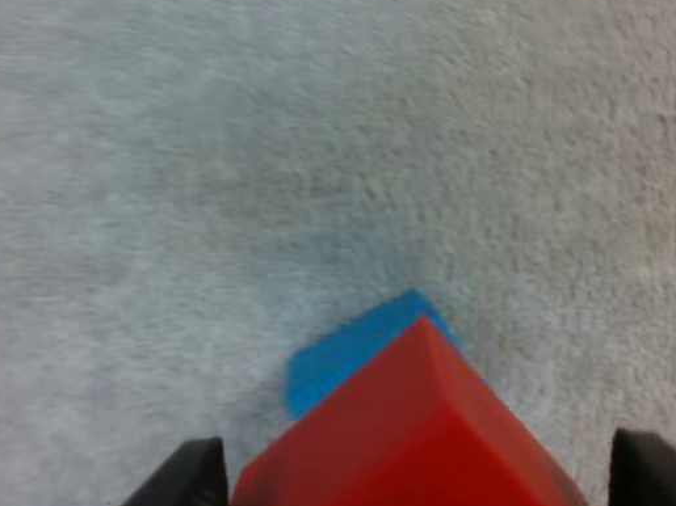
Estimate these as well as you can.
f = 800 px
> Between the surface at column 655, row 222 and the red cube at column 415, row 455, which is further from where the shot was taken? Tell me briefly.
The surface at column 655, row 222.
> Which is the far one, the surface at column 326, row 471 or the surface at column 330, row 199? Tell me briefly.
The surface at column 330, row 199 is the farther one.
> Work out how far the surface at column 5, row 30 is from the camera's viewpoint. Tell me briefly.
Approximately 19.9 cm.
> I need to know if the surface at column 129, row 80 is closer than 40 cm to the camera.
Yes.
